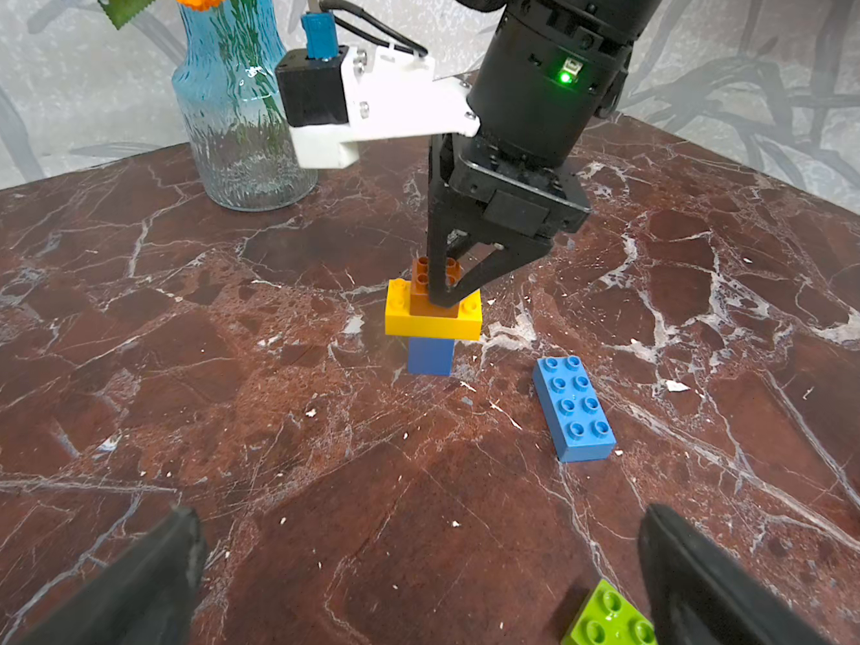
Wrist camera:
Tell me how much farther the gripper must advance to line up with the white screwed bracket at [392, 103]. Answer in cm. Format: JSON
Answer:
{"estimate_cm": 15.2}
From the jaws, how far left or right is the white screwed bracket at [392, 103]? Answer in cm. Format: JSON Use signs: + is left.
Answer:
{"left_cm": 1.3}
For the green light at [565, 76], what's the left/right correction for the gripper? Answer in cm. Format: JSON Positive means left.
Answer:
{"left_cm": -6.1}
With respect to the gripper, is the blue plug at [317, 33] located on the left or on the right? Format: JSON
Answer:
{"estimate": "left"}
